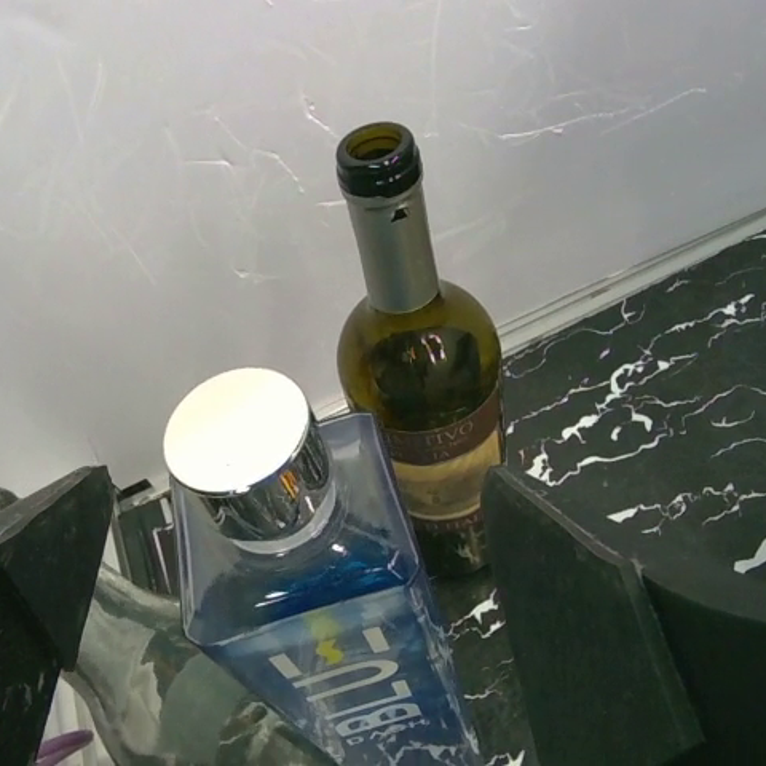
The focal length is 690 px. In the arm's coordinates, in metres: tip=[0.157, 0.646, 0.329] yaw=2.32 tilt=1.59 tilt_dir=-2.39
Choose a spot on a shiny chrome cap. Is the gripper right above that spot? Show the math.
Shiny chrome cap: pixel (244, 447)
Spot straight below the gripper: (268, 472)
Error right in the picture ~ -0.003 m
Error up in the picture ~ 0.001 m
Picture right, in the arm's axes = (cos(yaw), sin(yaw)) = (cos(2.32), sin(2.32)) = (-0.681, 0.732)
Picture up, in the arm's axes = (-sin(yaw), cos(yaw)) = (-0.732, -0.681)
Move = error right * picture right + error up * picture up = -0.003 * (-0.681, 0.732) + 0.001 * (-0.732, -0.681) = (0.001, -0.003) m
Target = tip + move = (0.157, 0.646) + (0.001, -0.003) = (0.158, 0.643) m
Length of the move = sqrt(0.001**2 + (-0.003)**2) = 0.003 m
Lined up (within 0.02 m)? 0.003 < 0.02, so yes
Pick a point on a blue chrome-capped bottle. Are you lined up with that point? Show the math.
Blue chrome-capped bottle: pixel (310, 613)
Spot straight below the gripper: (268, 472)
Error right in the picture ~ 0.000 m
Error up in the picture ~ -0.018 m
Picture right, in the arm's axes = (cos(yaw), sin(yaw)) = (cos(2.32), sin(2.32)) = (-0.681, 0.732)
Picture up, in the arm's axes = (-sin(yaw), cos(yaw)) = (-0.732, -0.681)
Move = error right * picture right + error up * picture up = 0.000 * (-0.681, 0.732) + (-0.018) * (-0.732, -0.681) = (0.013, 0.012) m
Target = tip + move = (0.157, 0.646) + (0.013, 0.012) = (0.170, 0.658) m
Length of the move = sqrt(0.013**2 + 0.012**2) = 0.018 m
Lined up (within 0.02 m)? 0.018 < 0.02, so yes
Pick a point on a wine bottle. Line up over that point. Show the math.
Wine bottle: pixel (418, 350)
Spot straight below the gripper: (268, 472)
Error right in the picture ~ 0.034 m
Error up in the picture ~ 0.114 m
Picture right, in the arm's axes = (cos(yaw), sin(yaw)) = (cos(2.32), sin(2.32)) = (-0.681, 0.732)
Picture up, in the arm's axes = (-sin(yaw), cos(yaw)) = (-0.732, -0.681)
Move = error right * picture right + error up * picture up = 0.034 * (-0.681, 0.732) + 0.114 * (-0.732, -0.681) = (-0.107, -0.053) m
Target = tip + move = (0.157, 0.646) + (-0.107, -0.053) = (0.050, 0.593) m
Length of the move = sqrt((-0.107)**2 + (-0.053)**2) = 0.119 m
Lined up to begin with (within 0.02 m)? 0.119 >= 0.02, so no
